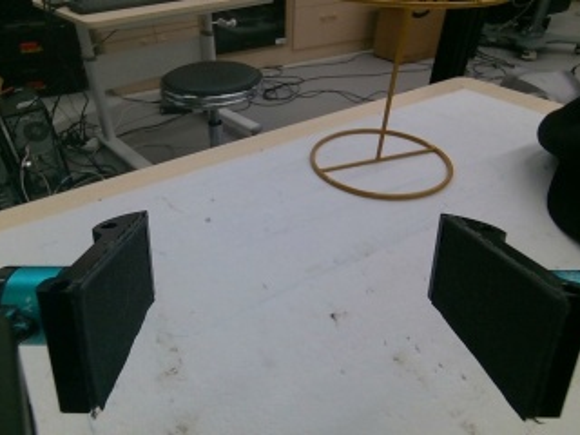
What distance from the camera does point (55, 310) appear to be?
0.063 m

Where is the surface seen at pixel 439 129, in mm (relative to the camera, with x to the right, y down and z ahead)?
(200, -119, 551)

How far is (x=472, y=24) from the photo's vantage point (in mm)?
1389

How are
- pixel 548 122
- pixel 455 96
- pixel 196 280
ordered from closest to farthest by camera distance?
1. pixel 196 280
2. pixel 548 122
3. pixel 455 96

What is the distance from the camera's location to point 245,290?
12.10 inches

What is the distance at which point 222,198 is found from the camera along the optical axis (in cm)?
40.7

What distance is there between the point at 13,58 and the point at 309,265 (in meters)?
2.733

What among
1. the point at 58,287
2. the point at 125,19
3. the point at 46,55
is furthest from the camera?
the point at 46,55

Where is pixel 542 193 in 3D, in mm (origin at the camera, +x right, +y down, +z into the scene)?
(259, -25, 429)

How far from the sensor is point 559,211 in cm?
39.3

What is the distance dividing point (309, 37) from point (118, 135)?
5.492 ft

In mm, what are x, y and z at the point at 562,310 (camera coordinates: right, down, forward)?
(44, 15, 67)

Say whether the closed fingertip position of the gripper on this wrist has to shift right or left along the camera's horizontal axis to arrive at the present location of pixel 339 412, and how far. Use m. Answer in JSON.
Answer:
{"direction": "right", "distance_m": 0.030}

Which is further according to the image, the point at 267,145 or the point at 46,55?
the point at 46,55

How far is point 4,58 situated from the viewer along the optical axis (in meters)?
2.206

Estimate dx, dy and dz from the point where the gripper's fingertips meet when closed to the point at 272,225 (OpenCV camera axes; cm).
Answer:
(-1.6, 0.0, 26.0)

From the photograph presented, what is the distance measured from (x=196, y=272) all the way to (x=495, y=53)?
3.517 metres

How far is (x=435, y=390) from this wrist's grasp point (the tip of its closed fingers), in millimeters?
190

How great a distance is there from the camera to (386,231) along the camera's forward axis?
373mm

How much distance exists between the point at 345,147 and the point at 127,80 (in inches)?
61.80

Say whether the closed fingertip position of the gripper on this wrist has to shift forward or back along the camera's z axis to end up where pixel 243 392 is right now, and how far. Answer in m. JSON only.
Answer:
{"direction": "forward", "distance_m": 0.128}

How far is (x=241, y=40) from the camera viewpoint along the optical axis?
269.8 centimetres

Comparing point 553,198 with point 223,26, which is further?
point 223,26

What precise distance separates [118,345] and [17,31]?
285.1 centimetres

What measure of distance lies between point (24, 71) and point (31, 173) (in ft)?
4.374

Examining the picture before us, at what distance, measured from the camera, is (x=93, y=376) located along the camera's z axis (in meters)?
0.067

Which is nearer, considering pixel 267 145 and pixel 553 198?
pixel 553 198
